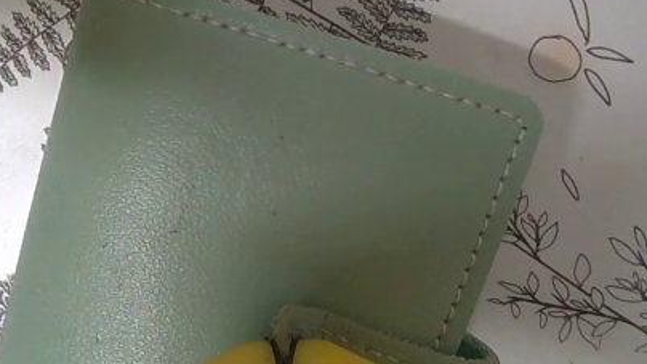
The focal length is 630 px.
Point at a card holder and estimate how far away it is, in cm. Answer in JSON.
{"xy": [247, 164], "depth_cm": 9.6}
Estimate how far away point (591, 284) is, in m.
0.107
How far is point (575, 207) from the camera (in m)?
0.106
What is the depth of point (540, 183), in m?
0.107
